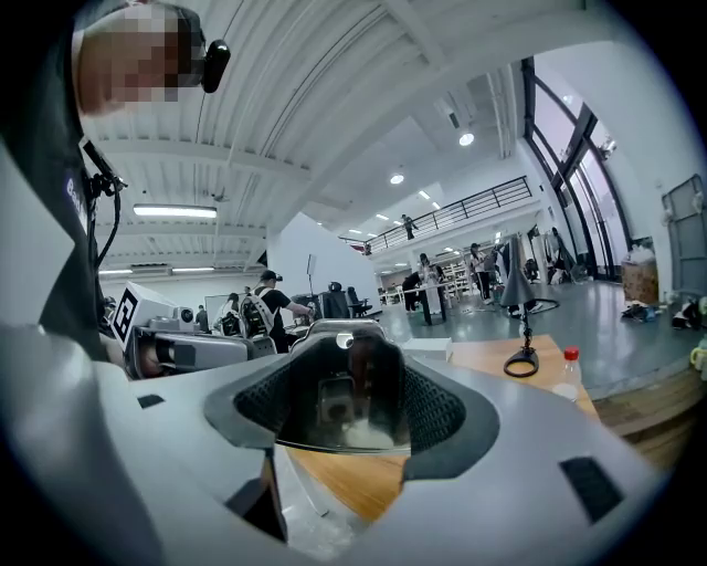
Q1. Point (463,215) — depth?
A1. Approximately 4.582m.

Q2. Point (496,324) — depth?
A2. Approximately 1.992m.

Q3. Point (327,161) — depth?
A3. Approximately 1.650m.

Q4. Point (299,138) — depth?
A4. Approximately 1.431m.

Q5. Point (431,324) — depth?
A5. Approximately 2.926m.

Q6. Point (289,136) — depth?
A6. Approximately 1.367m.

